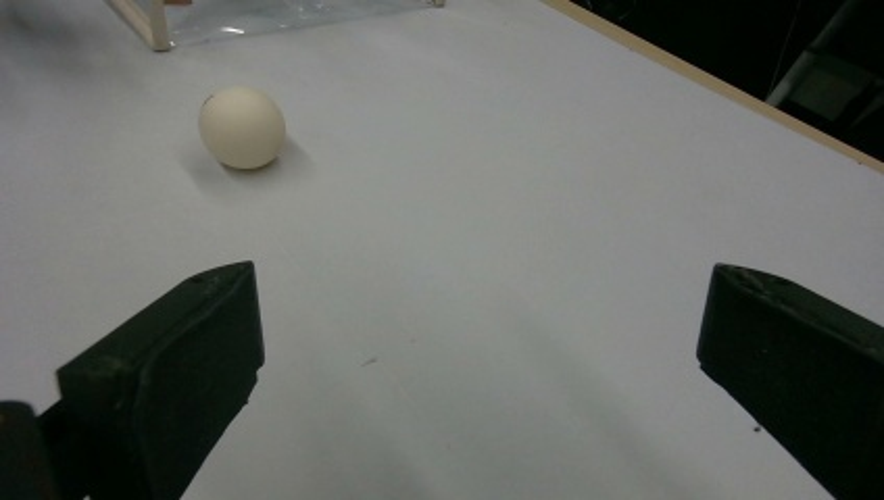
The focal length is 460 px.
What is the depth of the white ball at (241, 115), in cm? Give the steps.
Real size ≈ 3.7 cm
Endpoints: (241, 88), (241, 167)
Size in the image = 167 - 88 = 79 px
Depth = focal length · real size / size in the image = 460 · 3.7 / 79 = 21.5 cm
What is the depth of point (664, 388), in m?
0.182
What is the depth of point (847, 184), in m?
0.313
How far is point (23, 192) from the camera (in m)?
0.199
